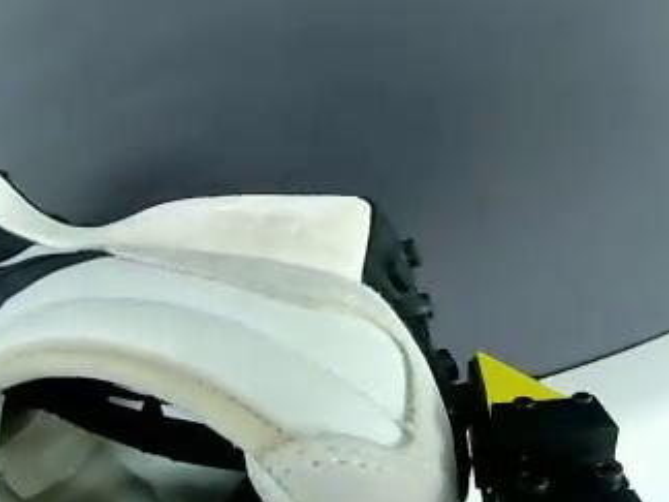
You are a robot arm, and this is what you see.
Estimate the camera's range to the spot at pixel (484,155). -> 0.347 m from the camera.
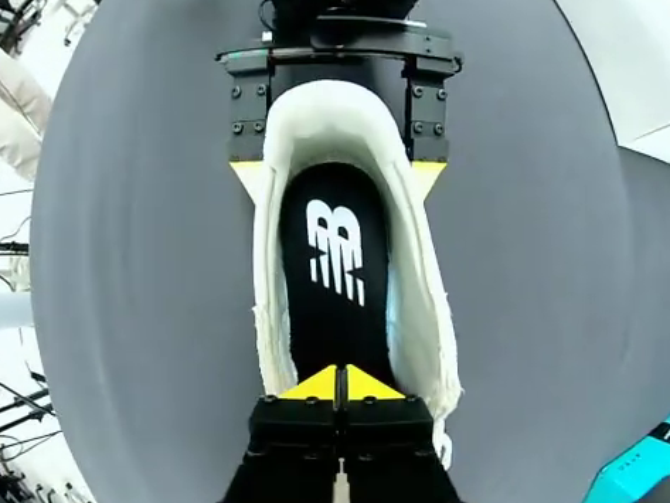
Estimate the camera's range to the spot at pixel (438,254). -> 0.198 m from the camera.
